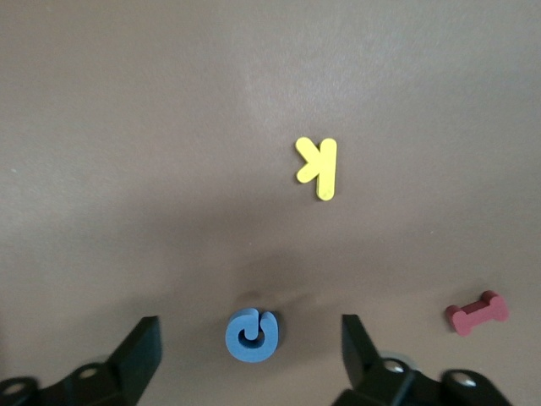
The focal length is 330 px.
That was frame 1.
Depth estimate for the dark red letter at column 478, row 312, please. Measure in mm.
193
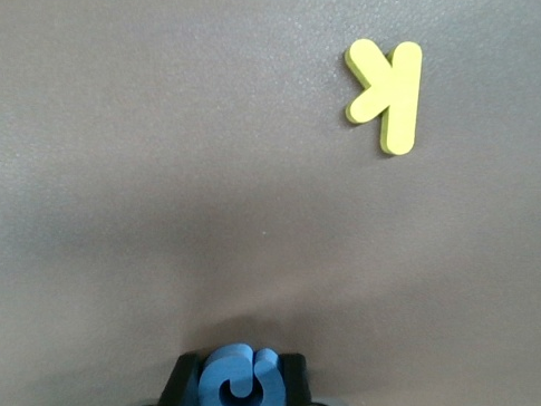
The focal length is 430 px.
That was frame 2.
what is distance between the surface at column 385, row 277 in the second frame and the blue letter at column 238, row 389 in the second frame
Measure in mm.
63
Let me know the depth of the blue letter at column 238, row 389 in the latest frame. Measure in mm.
144
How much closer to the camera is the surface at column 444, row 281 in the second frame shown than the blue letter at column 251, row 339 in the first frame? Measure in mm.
51
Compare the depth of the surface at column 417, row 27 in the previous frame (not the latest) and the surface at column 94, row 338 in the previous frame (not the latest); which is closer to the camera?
surface at column 417, row 27 in the previous frame (not the latest)
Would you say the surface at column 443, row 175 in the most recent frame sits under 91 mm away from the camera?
No
